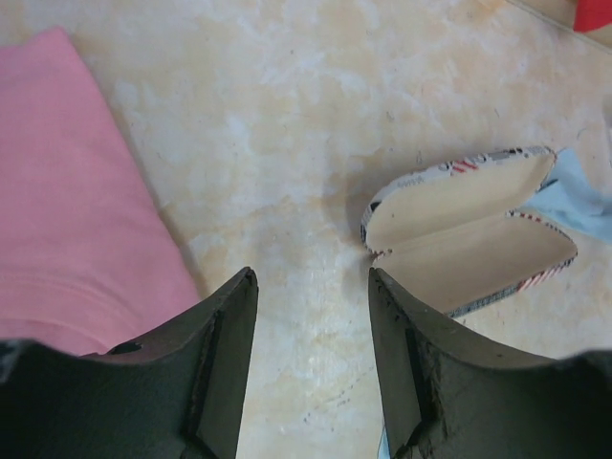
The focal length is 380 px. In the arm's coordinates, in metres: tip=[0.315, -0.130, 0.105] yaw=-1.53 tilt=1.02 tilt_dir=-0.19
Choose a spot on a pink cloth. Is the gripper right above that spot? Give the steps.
Pink cloth: pixel (94, 274)
Going straight down, the gripper lands at: (263, 275)
Error right in the picture ≈ -0.092 m
Error up in the picture ≈ 0.001 m
Picture right, in the arm's axes = (cos(yaw), sin(yaw)) = (cos(-1.53), sin(-1.53)) = (0.041, -0.999)
Picture up, in the arm's axes = (-sin(yaw), cos(yaw)) = (0.999, 0.041)
Move = error right · picture right + error up · picture up = -0.092 · (0.041, -0.999) + 0.001 · (0.999, 0.041) = (-0.003, 0.092) m
Target = tip + move = (0.315, -0.130) + (-0.003, 0.092) = (0.312, -0.038) m
Length of the move = √((-0.003)² + 0.092²) = 0.092 m
Lined up (within 0.02 m)? 0.092 ≥ 0.02, so no
